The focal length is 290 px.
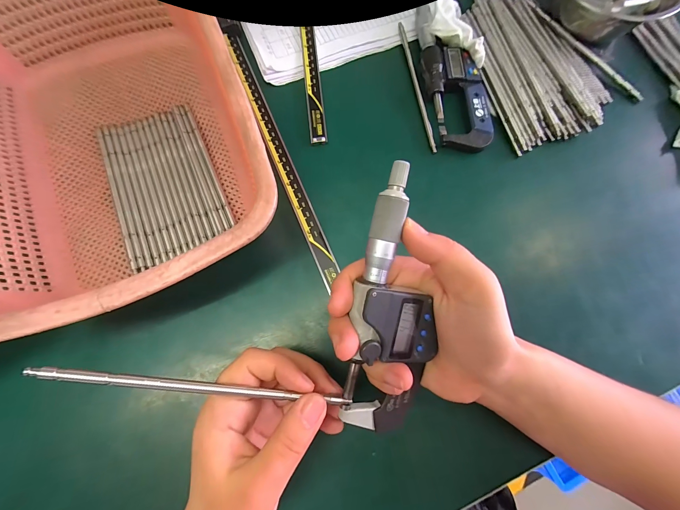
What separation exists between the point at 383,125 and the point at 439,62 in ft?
0.269

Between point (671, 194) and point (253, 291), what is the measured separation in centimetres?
40.5

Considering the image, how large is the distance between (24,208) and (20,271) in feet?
0.201

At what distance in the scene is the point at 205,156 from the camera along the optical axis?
267mm

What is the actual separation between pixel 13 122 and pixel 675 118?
62.8cm

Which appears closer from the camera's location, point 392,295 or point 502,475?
point 392,295

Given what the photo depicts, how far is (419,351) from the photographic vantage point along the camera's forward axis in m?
0.169

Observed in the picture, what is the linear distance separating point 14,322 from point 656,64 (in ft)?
1.912

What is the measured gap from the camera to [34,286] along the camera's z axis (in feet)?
0.724

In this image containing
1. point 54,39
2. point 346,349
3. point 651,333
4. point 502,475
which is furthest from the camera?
point 54,39

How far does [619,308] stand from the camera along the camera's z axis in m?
0.246

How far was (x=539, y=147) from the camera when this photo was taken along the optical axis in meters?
0.282

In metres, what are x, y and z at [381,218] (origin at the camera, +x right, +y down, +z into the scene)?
(0.023, -0.020, 0.159)

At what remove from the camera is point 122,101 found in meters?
0.283

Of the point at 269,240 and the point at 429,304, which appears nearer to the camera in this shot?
the point at 429,304

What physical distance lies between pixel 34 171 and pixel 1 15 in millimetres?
127

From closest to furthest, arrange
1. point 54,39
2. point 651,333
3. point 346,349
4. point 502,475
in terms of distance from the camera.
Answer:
point 346,349 < point 502,475 < point 651,333 < point 54,39

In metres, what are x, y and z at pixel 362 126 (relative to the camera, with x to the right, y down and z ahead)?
(0.023, -0.129, 0.289)

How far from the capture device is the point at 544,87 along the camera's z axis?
0.914ft

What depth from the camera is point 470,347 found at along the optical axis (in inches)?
5.99

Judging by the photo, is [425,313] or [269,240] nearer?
[425,313]

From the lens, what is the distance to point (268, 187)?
0.622ft

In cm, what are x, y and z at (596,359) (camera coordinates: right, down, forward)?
(20.9, 8.5, 23.3)
